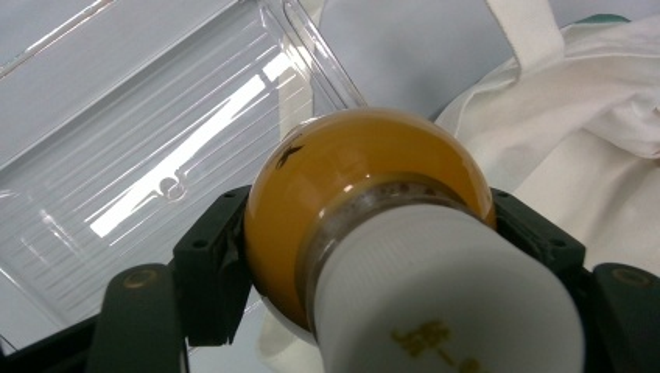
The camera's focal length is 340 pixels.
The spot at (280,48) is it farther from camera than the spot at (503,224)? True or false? true
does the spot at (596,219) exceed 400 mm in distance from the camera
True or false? false
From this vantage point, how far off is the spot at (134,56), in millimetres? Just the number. 218
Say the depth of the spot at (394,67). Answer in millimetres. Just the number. 242
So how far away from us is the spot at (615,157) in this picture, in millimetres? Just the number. 271
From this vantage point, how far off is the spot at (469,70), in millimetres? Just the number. 249
